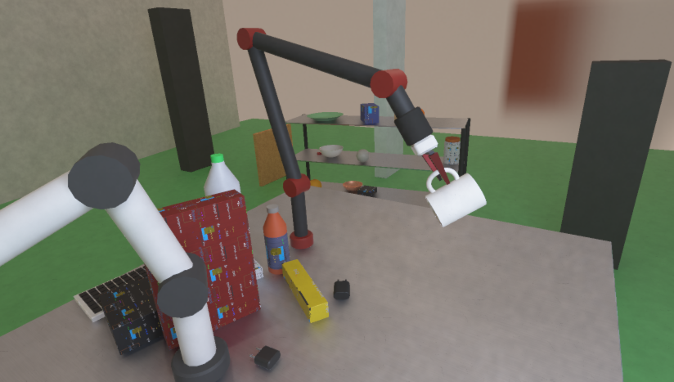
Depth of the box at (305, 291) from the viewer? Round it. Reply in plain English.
The box at (305, 291) sits about 33 inches away.
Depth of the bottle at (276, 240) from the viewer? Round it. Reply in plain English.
The bottle at (276, 240) sits about 37 inches away.
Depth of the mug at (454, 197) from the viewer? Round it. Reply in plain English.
The mug at (454, 197) sits about 29 inches away.
